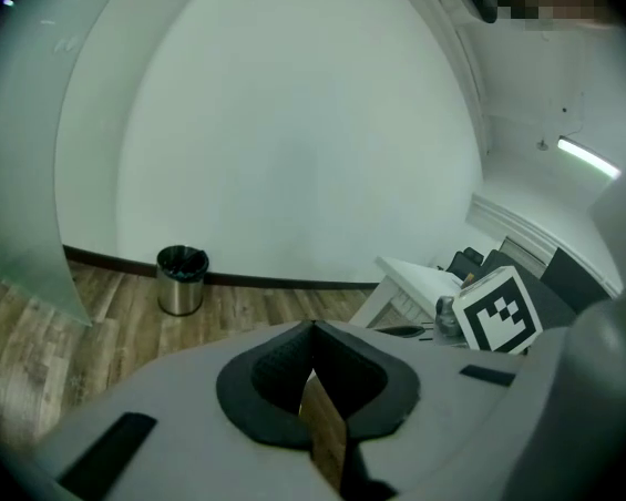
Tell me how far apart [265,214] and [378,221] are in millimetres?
968

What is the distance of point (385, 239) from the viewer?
1604 mm

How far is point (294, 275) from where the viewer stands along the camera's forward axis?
1.31m

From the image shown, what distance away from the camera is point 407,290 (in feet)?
1.16

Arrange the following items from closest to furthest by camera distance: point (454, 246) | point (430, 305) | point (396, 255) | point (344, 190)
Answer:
point (430, 305) < point (344, 190) < point (396, 255) < point (454, 246)

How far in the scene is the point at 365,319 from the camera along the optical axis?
45.2 cm

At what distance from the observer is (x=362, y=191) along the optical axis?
1.13 m

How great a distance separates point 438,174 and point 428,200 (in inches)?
11.91

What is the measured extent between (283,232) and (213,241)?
16.62 inches

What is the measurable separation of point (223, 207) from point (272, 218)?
28.3 centimetres

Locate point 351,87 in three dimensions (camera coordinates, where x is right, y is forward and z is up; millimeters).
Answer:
(222, 676, 910)

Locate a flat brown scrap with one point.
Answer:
(326, 430)

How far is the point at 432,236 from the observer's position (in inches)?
84.02

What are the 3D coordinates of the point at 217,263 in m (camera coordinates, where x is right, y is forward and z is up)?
(-0.590, 0.956, -0.086)

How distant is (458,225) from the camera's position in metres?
2.54

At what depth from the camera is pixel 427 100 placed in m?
0.90

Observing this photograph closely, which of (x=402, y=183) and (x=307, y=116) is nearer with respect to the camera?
(x=307, y=116)

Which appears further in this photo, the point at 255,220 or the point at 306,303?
the point at 306,303
